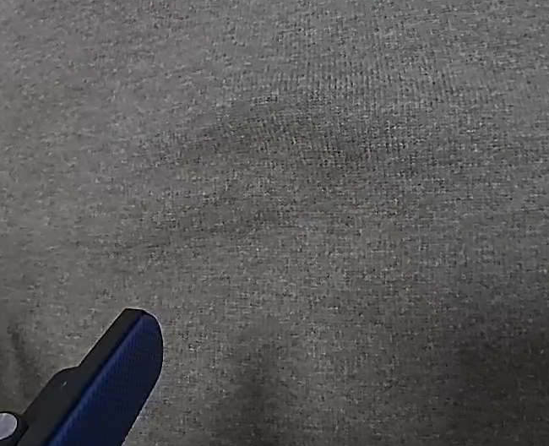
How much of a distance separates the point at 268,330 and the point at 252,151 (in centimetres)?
5.7

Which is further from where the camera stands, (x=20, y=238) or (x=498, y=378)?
(x=20, y=238)

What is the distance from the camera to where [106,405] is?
0.323ft

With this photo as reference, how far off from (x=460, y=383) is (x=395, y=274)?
3.9cm

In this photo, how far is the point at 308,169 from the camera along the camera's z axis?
162 millimetres

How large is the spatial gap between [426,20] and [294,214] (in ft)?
0.25

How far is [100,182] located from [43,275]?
0.04 meters

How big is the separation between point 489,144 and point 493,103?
0.01 m

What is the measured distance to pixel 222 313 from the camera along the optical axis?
16.6 cm

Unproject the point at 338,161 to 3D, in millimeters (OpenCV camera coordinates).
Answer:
(20, -19, 159)

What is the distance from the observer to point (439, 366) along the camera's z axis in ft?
0.47

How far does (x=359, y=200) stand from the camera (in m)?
0.16

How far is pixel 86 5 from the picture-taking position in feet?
0.64

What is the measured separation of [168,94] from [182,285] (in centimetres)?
6.6

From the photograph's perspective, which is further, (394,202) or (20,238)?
(20,238)

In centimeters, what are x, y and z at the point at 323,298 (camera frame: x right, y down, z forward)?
(1.4, 2.3, 15.8)

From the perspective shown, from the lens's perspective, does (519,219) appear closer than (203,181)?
Yes

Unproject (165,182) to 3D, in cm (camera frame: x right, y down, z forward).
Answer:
(-3.8, -1.3, 17.6)

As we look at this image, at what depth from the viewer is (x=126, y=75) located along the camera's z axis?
185 mm

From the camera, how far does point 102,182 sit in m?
0.18

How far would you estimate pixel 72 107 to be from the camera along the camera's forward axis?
192mm
